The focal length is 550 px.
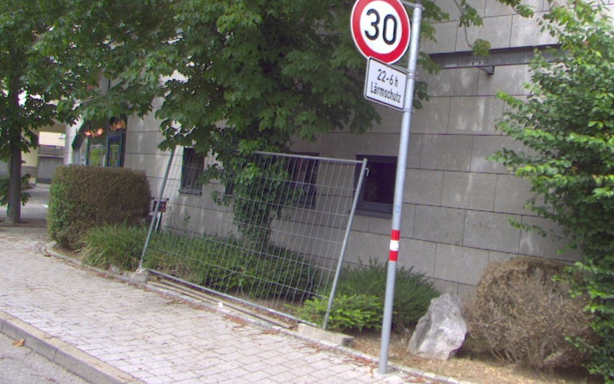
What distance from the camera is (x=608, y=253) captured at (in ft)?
15.9

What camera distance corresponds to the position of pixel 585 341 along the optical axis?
4.76m

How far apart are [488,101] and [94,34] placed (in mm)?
5257

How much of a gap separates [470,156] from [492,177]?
44 cm

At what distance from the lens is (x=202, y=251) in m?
7.79

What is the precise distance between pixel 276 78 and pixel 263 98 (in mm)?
451

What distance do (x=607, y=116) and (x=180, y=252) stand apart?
18.5 ft

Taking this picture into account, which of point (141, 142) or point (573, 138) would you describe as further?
point (141, 142)

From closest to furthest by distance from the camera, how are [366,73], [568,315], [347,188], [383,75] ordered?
[366,73]
[383,75]
[568,315]
[347,188]

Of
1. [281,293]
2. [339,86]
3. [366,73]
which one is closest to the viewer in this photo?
[366,73]

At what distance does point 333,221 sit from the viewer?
9.00 m

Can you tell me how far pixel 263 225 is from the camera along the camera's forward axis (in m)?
7.61

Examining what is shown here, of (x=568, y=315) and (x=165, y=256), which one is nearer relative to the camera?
(x=568, y=315)

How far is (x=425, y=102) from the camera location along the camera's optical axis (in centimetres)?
777

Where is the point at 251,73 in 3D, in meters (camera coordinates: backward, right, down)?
(-6.90, -0.66, -1.40)

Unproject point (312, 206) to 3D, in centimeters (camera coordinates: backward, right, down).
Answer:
(-930, 10, 23)

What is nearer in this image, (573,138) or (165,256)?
(573,138)

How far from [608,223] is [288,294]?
4438mm

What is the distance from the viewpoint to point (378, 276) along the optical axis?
719 cm

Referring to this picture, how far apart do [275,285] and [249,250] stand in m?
0.59

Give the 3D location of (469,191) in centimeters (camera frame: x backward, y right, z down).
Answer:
(-746, 227, 0)

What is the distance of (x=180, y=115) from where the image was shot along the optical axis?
6.71 meters

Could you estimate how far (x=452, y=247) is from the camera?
759 centimetres
